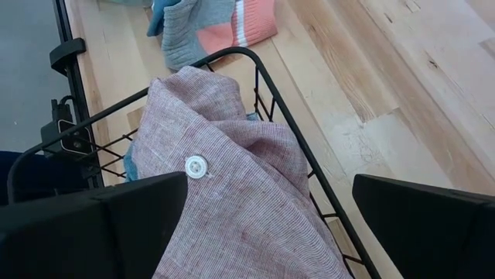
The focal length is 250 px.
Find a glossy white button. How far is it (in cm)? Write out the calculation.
Position in the image: (196, 165)
Endpoints: (196, 156), (196, 178)
Apparent size = 178 - 156 = 22 px
Real size ≈ 1.3 cm
Distance from the camera = focal length × real size / apparent size = 250 × 1.3 / 22 = 14.8 cm
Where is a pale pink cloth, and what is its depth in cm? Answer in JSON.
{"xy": [251, 233], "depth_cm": 14.9}
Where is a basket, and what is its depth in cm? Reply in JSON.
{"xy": [90, 167], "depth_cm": 33.4}
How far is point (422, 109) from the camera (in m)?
0.28
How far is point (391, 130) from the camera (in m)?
0.28
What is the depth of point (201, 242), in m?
0.15
